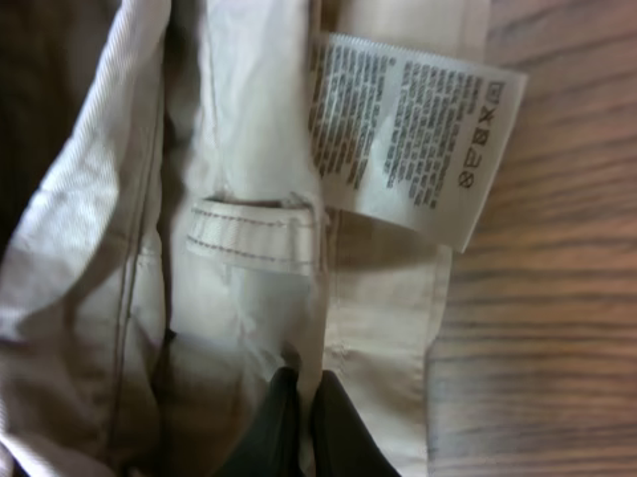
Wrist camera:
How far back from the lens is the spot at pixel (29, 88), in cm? 14.0
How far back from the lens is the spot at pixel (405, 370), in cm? 15.3
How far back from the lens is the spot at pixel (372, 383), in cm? 15.4
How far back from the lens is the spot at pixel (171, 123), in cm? 13.5
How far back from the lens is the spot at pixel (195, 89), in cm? 13.1
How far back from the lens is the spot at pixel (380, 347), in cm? 15.2
